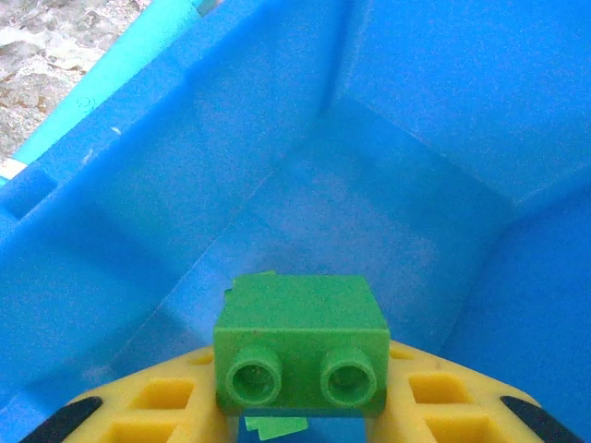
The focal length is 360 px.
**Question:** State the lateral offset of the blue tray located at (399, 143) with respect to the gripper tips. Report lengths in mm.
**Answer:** right 62

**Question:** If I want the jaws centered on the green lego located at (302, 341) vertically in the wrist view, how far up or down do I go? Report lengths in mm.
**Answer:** up 23

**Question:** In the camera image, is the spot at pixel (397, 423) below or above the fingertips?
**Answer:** below

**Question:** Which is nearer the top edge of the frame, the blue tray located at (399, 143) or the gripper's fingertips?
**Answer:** the blue tray located at (399, 143)

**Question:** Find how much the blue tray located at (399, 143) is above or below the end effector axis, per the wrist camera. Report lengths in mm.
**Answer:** up 22

